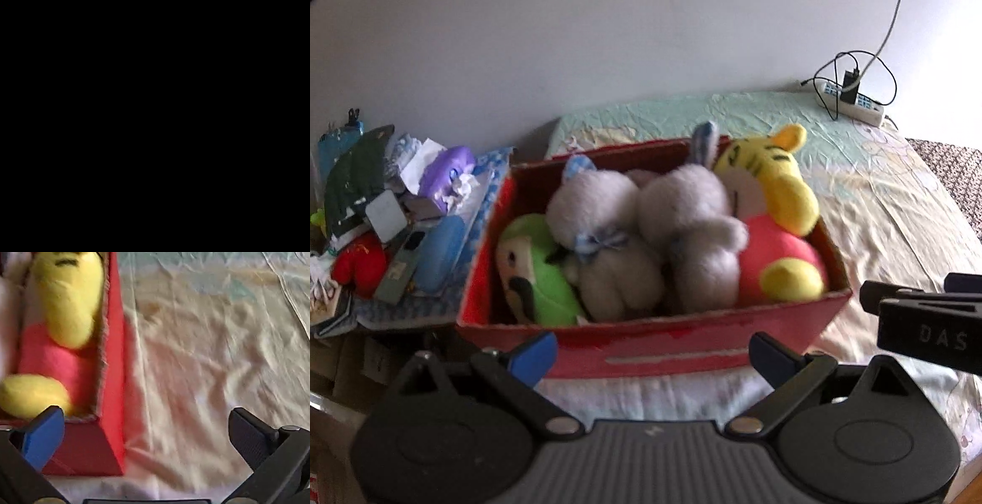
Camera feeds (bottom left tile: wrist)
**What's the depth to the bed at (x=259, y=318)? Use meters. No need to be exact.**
0.38m

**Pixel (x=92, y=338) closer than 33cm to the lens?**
yes

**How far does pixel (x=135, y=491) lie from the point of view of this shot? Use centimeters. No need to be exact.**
28cm

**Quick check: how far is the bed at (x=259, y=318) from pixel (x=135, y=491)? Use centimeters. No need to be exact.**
24cm

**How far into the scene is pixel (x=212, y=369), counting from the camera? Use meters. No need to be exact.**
0.34m

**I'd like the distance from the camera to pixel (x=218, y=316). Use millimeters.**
381mm

